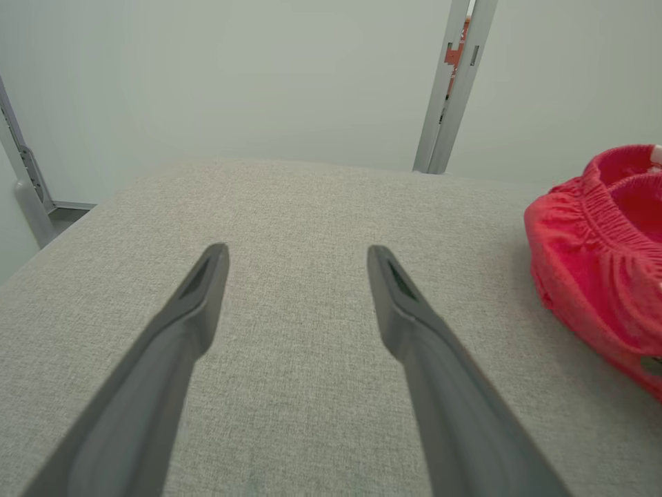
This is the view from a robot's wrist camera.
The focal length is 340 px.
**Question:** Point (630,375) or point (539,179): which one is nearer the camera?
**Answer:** point (630,375)

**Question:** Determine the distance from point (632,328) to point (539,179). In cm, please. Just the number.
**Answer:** 70.7

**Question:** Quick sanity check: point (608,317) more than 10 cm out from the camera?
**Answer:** yes

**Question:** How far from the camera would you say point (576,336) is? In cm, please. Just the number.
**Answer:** 24.7

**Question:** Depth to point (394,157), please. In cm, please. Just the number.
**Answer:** 77.4

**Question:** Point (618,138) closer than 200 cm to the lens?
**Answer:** yes

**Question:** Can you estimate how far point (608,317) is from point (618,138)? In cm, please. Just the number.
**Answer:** 73.9

